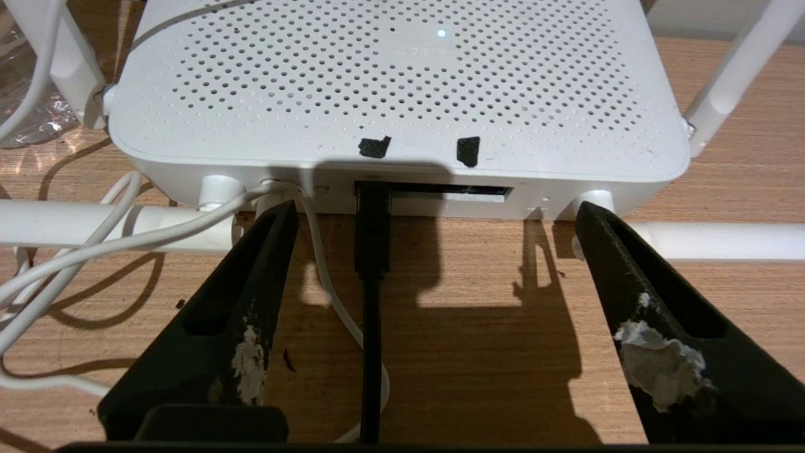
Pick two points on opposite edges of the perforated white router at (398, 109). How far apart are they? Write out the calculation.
Physical span ≈ 19.6 cm
Endpoints: (109, 109), (677, 109)
Apparent span = 677 - 109 = 568 px
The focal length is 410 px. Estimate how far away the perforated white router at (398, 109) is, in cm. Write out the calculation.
Distance = focal length · physical span / apparent span = 410 · 19.6 / 568 = 14.1 cm
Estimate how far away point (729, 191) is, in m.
0.179
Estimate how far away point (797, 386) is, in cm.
6.8
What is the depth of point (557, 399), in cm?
13.8
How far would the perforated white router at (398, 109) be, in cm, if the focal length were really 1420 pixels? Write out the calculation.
Distance = focal length · physical span / apparent span = 1420 · 19.6 / 568 = 49.0 cm
